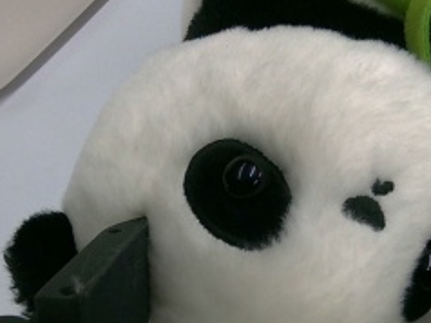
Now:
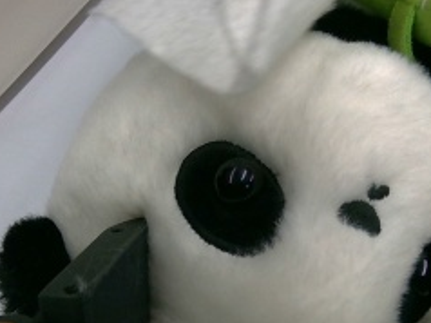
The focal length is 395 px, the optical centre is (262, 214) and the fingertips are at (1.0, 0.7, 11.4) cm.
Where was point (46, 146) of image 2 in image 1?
[71, 118]
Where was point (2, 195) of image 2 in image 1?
[26, 165]
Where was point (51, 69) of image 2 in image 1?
[78, 41]
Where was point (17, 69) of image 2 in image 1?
[47, 38]
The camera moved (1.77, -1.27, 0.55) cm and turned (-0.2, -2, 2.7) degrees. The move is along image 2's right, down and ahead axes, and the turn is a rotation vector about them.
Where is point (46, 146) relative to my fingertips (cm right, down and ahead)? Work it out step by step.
Same point in image 1: (71, 118)
Lens distortion: small
With the camera's turn undone = (71, 118) rotated by (0.2, 2, -2.7) degrees = (83, 127)
Disparity in x = 83 - 46 = 37 px
Pixels from centre = 83 - 262 = -179 px
Depth = (focal length · move right - pixels from centre · move ahead) / disparity = (395 · 1.77 - (-179) · 0.55) / 37 = (699.15 - (-98.45)) / 37 = 797.6 / 37 = 21.6 cm
Right of the camera ≈ -12.0 cm
Down from the camera ≈ -3.8 cm
Offset = (right, down, depth) - fingertips = (-12.0, -3.8, 21.6) - (1.0, 0.7, 11.4) = (-13.0, -4.5, 10.2) cm
Between the fingers? no
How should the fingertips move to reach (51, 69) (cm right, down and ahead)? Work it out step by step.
Same point in image 1: (78, 41)
Lens distortion: small
With the camera's turn undone = (78, 41) rotated by (0.2, 2, -2.7) degrees = (86, 51)
Disparity in x = 86 - 51 = 35 px
Pixels from centre = 86 - 262 = -176 px
Depth = (focal length · move right - pixels from centre · move ahead) / disparity = (395 · 1.77 - (-176) · 0.55) / 35 = (699.15 - (-96.8)) / 35 = 795.95 / 35 = 22.7 cm
Right of the camera ≈ -12.3 cm
Down from the camera ≈ -8.4 cm
Offset = (right, down, depth) - fingertips = (-12.3, -8.4, 22.7) - (1.0, 0.7, 11.4) = (-13.3, -9.1, 11.3) cm
Between the fingers? no
